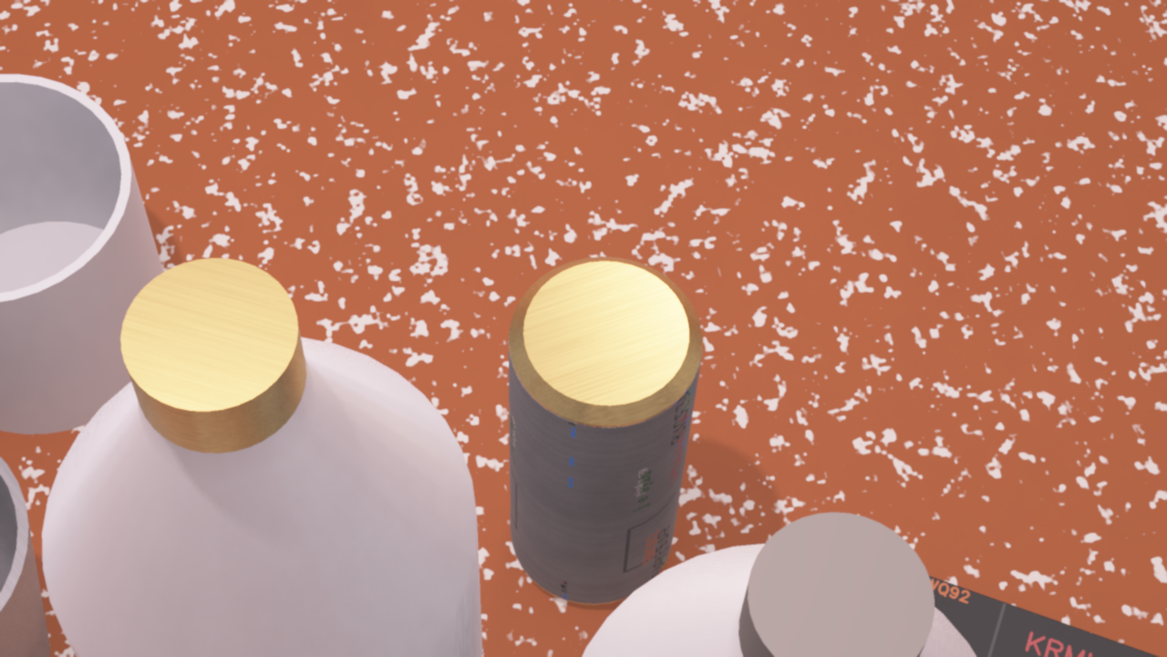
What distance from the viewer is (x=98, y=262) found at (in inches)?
24.49

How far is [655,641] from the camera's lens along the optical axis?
376mm

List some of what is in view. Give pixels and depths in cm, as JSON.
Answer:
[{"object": "can", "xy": [599, 425], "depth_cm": 54.4}]

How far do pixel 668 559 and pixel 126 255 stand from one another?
19.9 cm

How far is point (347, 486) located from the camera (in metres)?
0.378

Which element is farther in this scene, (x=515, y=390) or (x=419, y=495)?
(x=515, y=390)

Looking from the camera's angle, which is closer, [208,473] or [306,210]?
[208,473]

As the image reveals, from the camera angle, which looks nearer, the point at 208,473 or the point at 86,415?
the point at 208,473

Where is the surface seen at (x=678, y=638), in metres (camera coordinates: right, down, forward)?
(0.017, 0.056, 0.368)

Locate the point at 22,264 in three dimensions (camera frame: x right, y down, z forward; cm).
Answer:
(-19.5, -2.2, 71.1)

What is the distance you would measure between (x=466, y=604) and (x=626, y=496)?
0.170 meters

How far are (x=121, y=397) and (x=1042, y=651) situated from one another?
32.5 cm

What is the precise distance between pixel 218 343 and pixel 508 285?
0.372 metres

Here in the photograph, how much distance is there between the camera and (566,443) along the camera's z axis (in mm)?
558

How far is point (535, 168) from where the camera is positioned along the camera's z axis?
74.1 centimetres

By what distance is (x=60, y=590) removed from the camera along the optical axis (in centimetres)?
40.2

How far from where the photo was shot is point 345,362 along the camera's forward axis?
15.79 inches

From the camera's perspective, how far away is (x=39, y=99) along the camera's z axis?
2.151 ft
